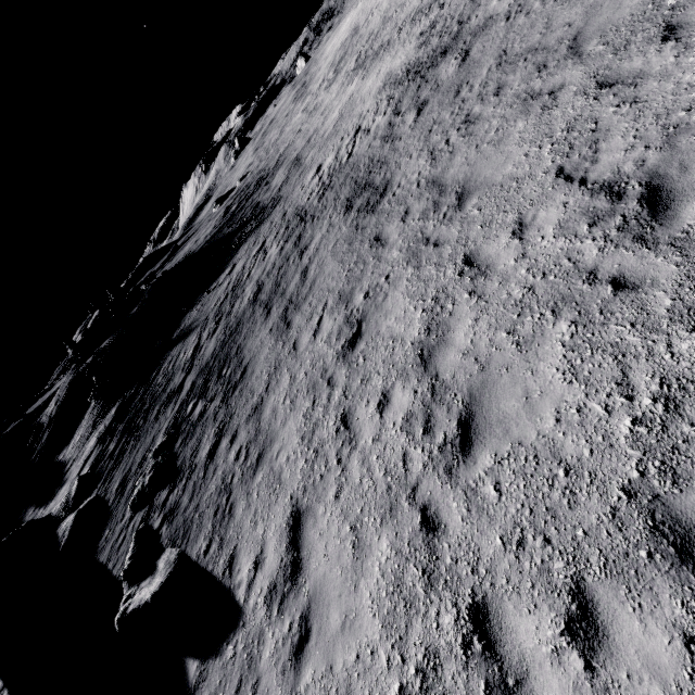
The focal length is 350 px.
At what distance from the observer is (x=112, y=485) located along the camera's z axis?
15.5m

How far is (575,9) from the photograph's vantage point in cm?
867

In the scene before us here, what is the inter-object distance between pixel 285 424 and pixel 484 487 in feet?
18.2

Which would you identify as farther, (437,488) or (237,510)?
(237,510)

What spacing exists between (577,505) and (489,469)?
3.49ft

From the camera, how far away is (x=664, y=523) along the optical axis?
324cm

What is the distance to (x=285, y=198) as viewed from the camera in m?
22.5

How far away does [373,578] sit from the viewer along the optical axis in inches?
201

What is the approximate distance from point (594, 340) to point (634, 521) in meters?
2.14

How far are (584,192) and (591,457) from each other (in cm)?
440

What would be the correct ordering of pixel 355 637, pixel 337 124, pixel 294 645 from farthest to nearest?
pixel 337 124, pixel 294 645, pixel 355 637

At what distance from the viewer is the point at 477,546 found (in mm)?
4293

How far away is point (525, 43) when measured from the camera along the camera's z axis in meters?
9.67

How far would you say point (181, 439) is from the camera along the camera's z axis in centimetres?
1307

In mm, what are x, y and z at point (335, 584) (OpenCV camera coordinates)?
(-199, 3782, 5539)

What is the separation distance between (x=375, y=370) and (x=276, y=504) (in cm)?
364

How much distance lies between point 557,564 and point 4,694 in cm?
1871

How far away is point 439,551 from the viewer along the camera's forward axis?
461cm

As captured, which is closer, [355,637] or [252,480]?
[355,637]

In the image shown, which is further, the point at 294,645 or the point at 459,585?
the point at 294,645

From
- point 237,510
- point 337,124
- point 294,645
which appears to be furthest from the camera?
point 337,124

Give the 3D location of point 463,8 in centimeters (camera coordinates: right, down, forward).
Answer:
(507, -1488, 1523)

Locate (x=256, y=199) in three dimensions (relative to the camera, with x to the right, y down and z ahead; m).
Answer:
(-7.82, -12.78, 29.95)
